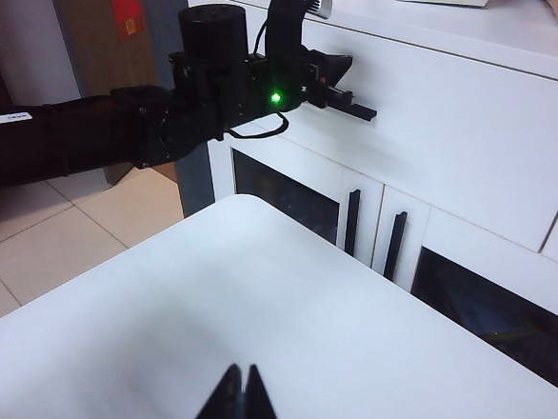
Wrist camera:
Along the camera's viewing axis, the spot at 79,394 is 48.6 centimetres out.
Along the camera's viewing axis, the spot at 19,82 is 201.2 centimetres out.
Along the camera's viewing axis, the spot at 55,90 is 186.0 centimetres out.
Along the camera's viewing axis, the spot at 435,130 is 49.7 centimetres out.
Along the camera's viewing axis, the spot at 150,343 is 53.7 centimetres out.
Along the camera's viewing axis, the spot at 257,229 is 70.0 centimetres out.
